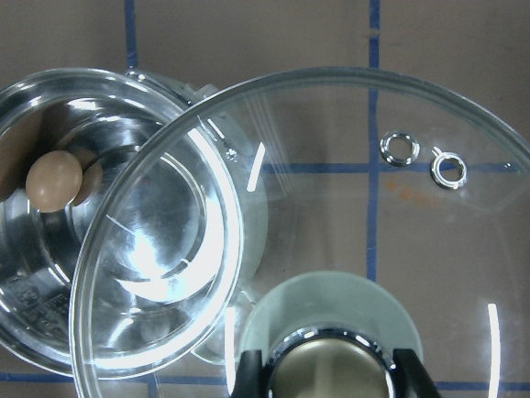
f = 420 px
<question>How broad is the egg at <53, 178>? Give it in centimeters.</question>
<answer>5.4cm</answer>
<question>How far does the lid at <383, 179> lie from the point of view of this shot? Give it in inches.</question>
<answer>17.0in</answer>
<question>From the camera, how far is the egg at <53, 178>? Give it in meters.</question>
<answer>0.372m</answer>
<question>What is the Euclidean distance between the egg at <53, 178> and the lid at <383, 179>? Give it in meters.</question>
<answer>0.308m</answer>
